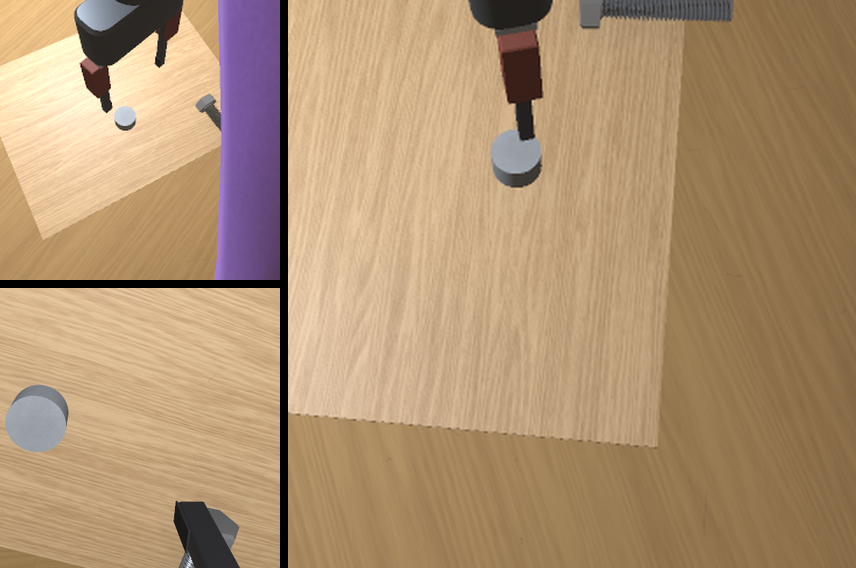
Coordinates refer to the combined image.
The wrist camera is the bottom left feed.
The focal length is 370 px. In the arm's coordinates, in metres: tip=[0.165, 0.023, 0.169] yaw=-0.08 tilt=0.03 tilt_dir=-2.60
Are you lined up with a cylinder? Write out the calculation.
Cylinder: at (37, 419)
Going straight down, the gripper lands at: (70, 417)
Offset right in the image ≈ -0.018 m
Offset up in the image ≈ 0.007 m
Image right, in the arm's axes = (cos(yaw), sin(yaw)) = (cos(-0.08), sin(-0.08)) = (0.997, -0.080)
Image up, in the arm's axes = (-sin(yaw), cos(yaw)) = (0.080, 0.997)
Move = offset right * image right + offset up * image up = -0.018 * (0.997, -0.080) + 0.007 * (0.080, 0.997) = (-0.017, 0.008) m
Target = tip + move = (0.165, 0.023) + (-0.017, 0.008) = (0.148, 0.031) m
Length of the move = sqrt((-0.017)^2 + 0.008^2) = 0.019 m
Lined up (within 0.02 m)? 0.019 < 0.02, so yes
